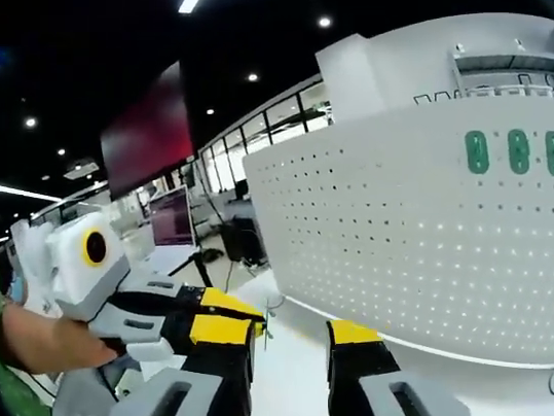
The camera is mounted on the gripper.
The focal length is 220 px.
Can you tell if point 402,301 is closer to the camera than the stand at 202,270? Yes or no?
Yes
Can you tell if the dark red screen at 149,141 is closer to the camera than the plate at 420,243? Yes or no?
No
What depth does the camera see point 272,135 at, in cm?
460.0 cm, roughly.
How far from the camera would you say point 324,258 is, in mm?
It's 381 mm away.
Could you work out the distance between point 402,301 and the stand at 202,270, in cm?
Best guess: 83.1 cm.
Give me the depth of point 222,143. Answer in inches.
The depth is 245.6 in.
